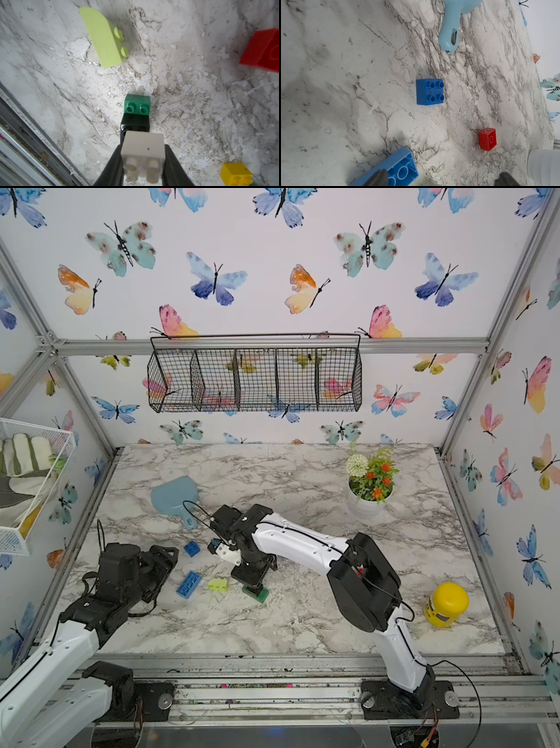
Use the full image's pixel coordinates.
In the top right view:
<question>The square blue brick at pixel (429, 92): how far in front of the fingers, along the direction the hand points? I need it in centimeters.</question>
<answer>11.4 centimeters</answer>
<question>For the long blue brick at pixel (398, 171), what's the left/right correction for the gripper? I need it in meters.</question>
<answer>Left by 0.043 meters</answer>
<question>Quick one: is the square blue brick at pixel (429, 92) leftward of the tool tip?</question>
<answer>Yes</answer>
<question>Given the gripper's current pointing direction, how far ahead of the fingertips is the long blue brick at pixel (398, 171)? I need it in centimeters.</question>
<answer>4.7 centimeters</answer>
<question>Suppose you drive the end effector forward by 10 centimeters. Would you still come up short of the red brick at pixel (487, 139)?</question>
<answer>Yes</answer>
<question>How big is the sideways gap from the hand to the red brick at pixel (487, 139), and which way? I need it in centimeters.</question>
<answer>Right by 8.8 centimeters</answer>
